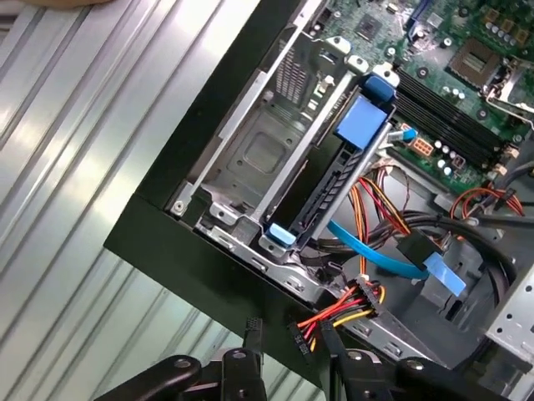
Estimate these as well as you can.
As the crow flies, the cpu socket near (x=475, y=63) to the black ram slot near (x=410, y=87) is 3 in.
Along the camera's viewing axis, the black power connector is 6 in out.
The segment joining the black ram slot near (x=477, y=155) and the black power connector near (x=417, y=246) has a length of 9 in.
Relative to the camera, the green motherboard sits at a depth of 13 in.
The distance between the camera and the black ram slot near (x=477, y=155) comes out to 13 in.
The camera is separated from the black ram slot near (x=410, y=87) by 13 in.
